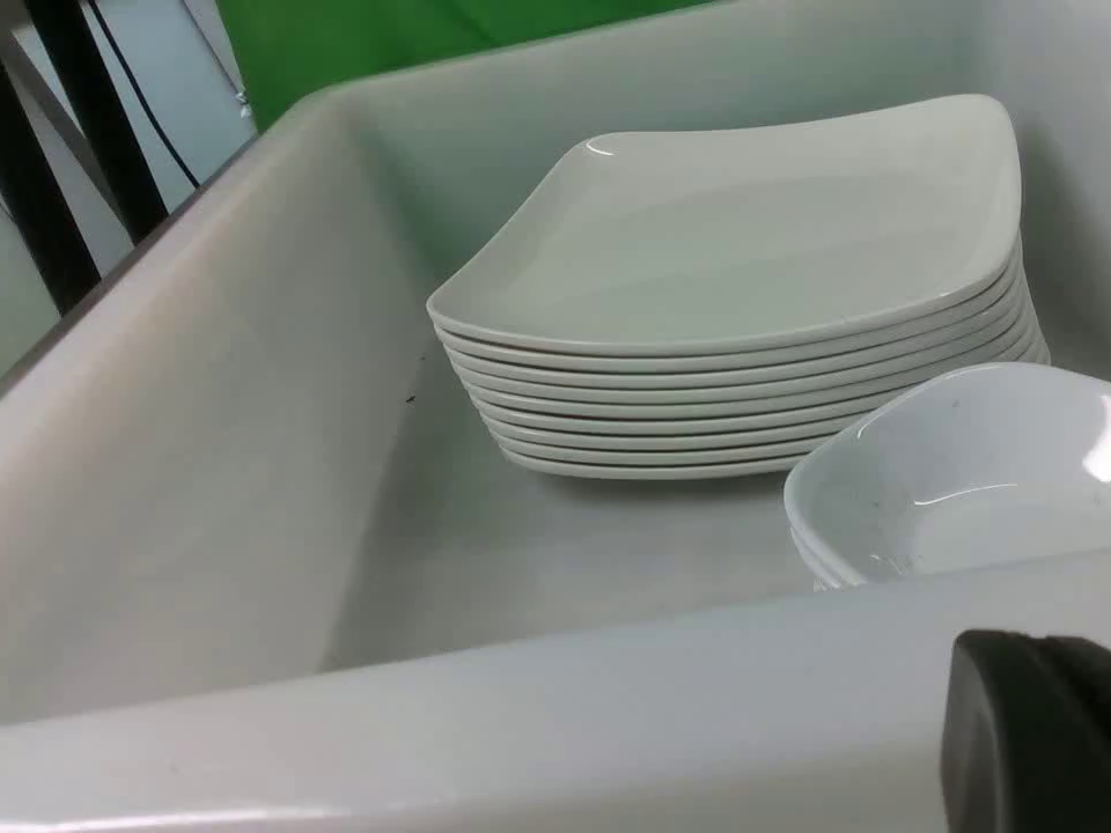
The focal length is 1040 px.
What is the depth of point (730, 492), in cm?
44.0
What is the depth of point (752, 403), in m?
0.39
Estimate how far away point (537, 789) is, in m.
0.14
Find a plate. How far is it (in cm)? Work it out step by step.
Location: (707, 241)
Endpoints: (464, 266), (1020, 204)
Apparent size = sqrt((1020 - 464)^2 + (266 - 204)^2) = 559 px
Actual size: about 24.1 cm
Distance = focal length * actual size / apparent size = 1040 * 24.1 / 559 = 44.8 cm
